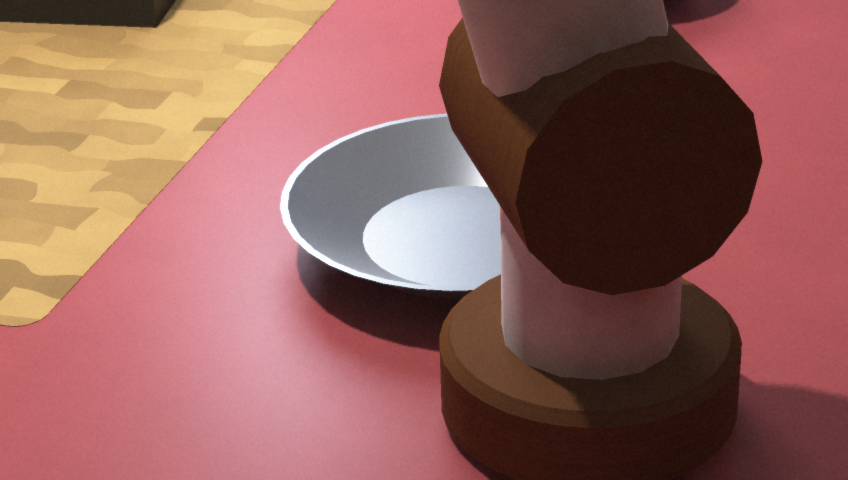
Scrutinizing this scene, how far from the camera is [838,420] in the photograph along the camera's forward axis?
66.3cm

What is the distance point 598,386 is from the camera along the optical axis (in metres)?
0.62

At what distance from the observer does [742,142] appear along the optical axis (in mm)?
580

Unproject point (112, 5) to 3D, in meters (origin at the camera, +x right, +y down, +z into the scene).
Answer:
(-0.168, -0.126, 0.987)

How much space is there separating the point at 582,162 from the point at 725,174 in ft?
0.16

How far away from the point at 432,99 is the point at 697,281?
0.680 ft

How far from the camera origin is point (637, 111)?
56.4 cm

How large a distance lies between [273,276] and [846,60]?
339 mm

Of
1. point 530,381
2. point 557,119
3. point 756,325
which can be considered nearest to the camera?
point 557,119

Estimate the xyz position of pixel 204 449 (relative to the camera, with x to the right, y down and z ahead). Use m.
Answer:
(-0.079, 0.076, 0.660)

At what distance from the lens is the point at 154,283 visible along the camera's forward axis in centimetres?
76.1

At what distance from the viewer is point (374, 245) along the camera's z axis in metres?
0.77

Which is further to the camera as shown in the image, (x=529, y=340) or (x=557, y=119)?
(x=529, y=340)

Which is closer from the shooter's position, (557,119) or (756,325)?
(557,119)

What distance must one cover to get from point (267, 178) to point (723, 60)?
0.823 ft

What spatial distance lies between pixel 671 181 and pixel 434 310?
17.9 centimetres

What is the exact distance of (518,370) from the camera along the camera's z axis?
63.5 cm

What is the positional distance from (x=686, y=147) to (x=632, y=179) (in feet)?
0.07

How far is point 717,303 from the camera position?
2.195 ft

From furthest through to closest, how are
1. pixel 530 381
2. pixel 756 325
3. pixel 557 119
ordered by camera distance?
pixel 756 325 → pixel 530 381 → pixel 557 119

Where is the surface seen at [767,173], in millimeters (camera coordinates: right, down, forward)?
(155, -30, 826)

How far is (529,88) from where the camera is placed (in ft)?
1.89
